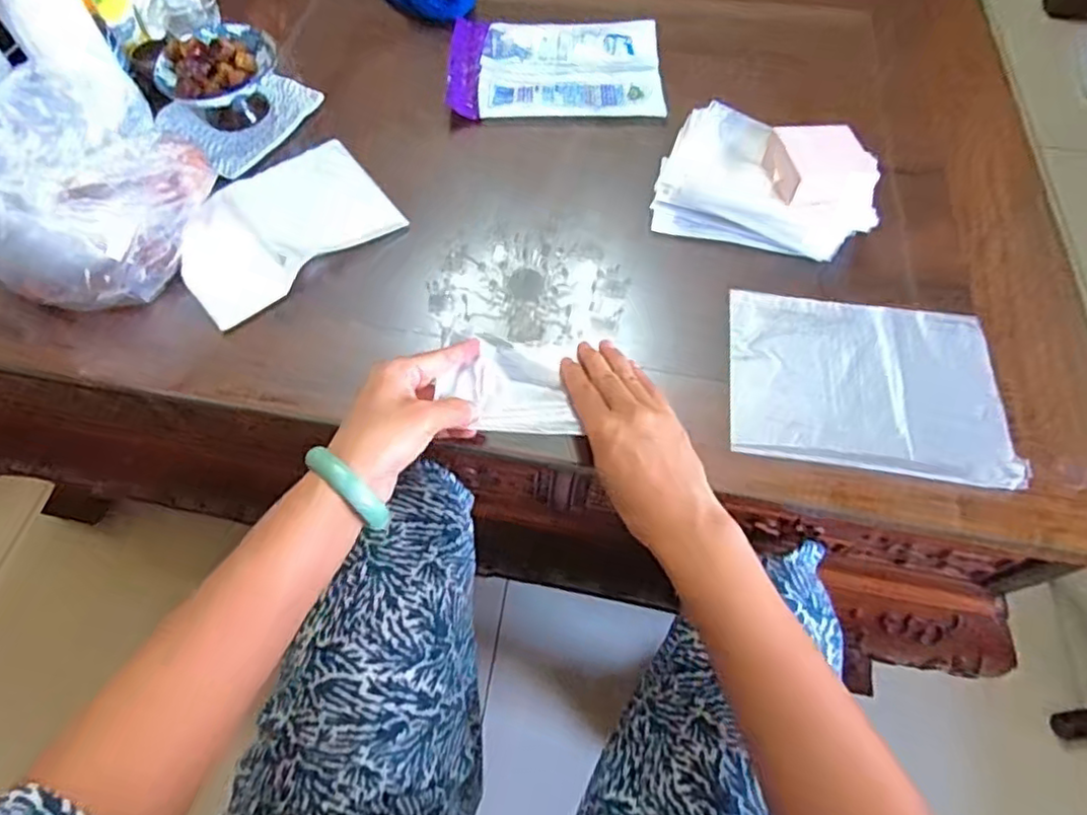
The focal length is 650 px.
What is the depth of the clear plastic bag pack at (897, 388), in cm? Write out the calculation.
Endpoints: (728, 377), (1005, 409)
True size ≈ 21.6 cm
Apparent size = sqrt((1005 - 728)^2 + (409 - 377)^2) = 279 px
Depth = focal length * true size / apparent size = 650 * 21.6 / 279 = 50.3 cm
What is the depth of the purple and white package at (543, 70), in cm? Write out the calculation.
Endpoints: (446, 71), (660, 71)
True size ≈ 23.4 cm
Apparent size = 660 - 446 = 214 px
Depth = focal length * true size / apparent size = 650 * 23.4 / 214 = 71.1 cm
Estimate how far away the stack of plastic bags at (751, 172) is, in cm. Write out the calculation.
Endpoints: (655, 182), (878, 221)
True size ≈ 20.6 cm
Apparent size = sqrt((878 - 655)^2 + (221 - 182)^2) = 226 px
Depth = focal length * true size / apparent size = 650 * 20.6 / 226 = 59.2 cm
